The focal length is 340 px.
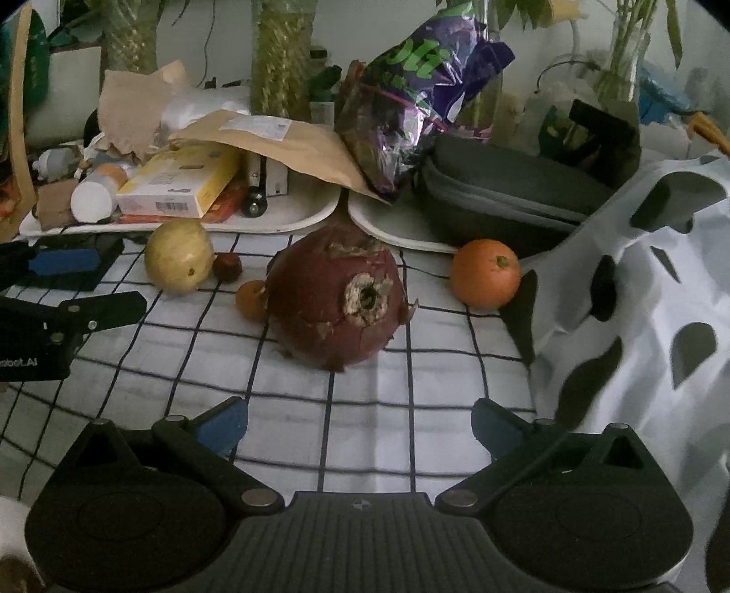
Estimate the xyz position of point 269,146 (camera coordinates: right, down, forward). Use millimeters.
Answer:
(-72, -134, 237)

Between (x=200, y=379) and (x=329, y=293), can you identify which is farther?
(x=200, y=379)

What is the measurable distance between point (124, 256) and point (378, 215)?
232mm

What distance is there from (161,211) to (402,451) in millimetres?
291

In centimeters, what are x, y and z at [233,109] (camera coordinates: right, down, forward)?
(-14.5, -23.5, 31.5)

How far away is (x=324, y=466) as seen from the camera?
0.156m

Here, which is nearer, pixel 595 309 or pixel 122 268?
pixel 595 309

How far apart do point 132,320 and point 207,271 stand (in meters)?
0.069

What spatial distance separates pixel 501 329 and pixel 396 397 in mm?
97

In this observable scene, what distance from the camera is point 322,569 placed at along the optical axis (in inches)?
1.58

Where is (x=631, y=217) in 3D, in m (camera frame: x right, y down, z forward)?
(0.180, -0.066, 0.168)

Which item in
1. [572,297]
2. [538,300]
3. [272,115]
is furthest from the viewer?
[272,115]

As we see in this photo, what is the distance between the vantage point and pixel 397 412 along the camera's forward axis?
0.589 feet

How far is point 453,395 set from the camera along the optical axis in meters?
0.188

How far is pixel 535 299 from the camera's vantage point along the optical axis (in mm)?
220

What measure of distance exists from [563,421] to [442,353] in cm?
8.6

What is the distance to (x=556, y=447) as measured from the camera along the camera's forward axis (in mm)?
73

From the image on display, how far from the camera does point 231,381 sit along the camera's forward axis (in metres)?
0.183

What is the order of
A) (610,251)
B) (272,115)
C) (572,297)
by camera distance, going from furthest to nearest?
(272,115) → (572,297) → (610,251)

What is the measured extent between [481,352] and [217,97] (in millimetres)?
409

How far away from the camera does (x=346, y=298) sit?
0.155 meters

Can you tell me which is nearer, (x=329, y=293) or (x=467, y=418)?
(x=329, y=293)

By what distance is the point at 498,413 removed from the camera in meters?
0.103
